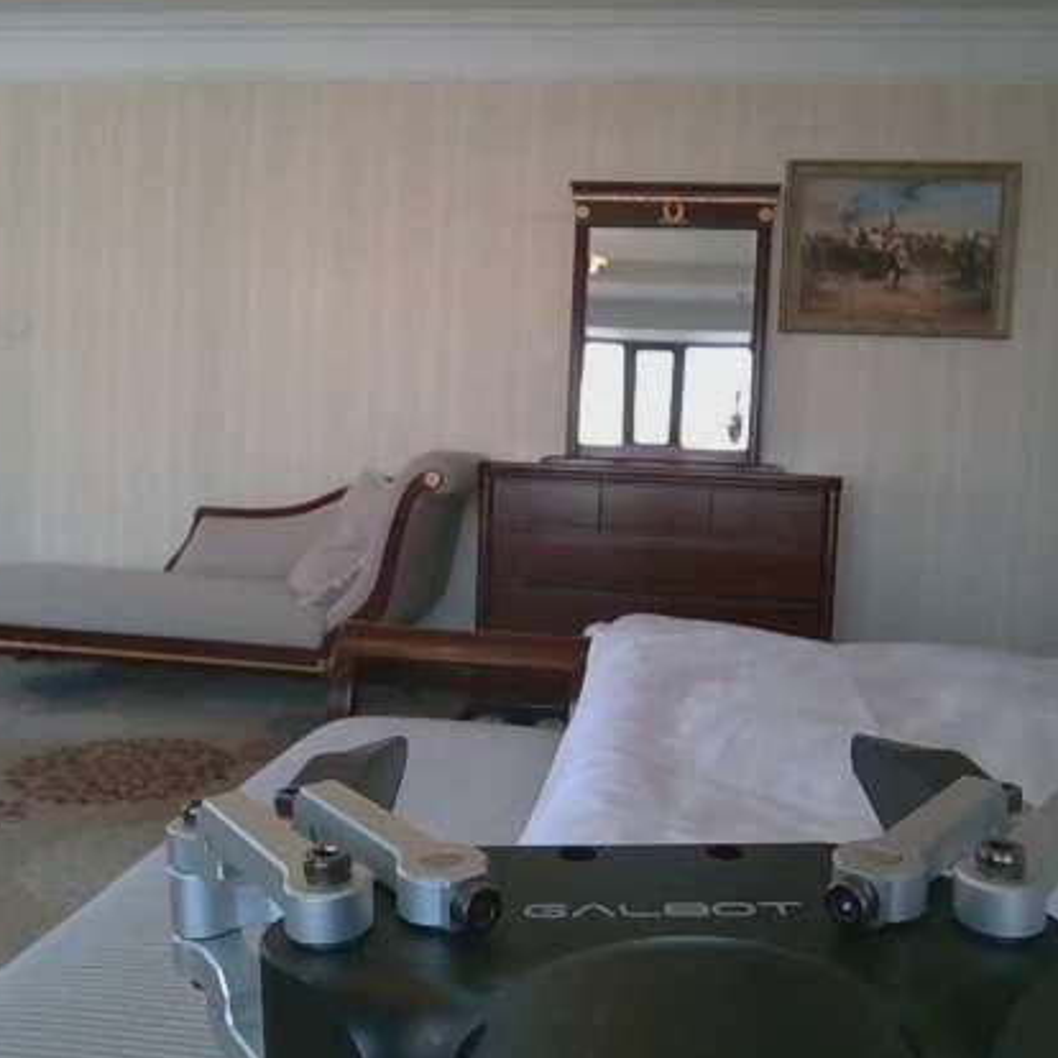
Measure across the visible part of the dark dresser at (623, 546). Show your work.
Actual size ≈ 112.0 cm
Edge pixels: (481, 544), (834, 551)
Apparent size = √((834 − 481)² + (551 − 544)²) = 353 px
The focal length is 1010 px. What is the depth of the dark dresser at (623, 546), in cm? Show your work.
Depth = focal length × actual size / apparent size = 1010 × 112.0 / 353 = 320.5 cm
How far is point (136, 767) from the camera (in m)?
2.714
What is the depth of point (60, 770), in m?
2.664
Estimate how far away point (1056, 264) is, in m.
3.473
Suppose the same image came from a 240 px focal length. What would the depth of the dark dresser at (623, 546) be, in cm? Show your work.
Depth = focal length × actual size / apparent size = 240 × 112.0 / 353 = 76.1 cm
